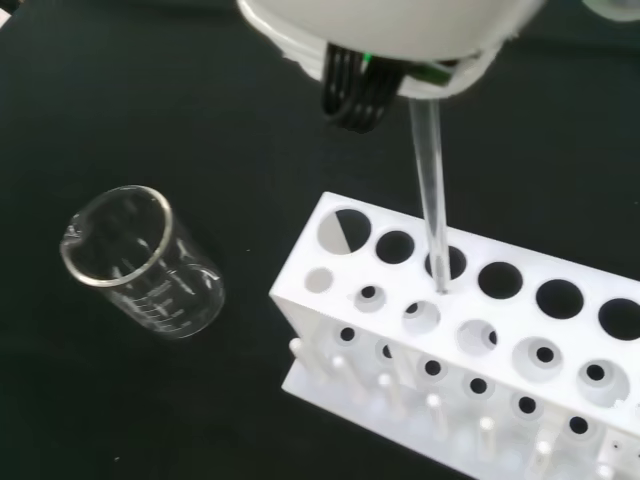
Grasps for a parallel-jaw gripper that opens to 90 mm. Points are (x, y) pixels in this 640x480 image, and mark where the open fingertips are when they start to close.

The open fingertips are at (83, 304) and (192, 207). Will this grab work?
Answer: Yes

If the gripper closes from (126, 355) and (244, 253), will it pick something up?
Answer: No

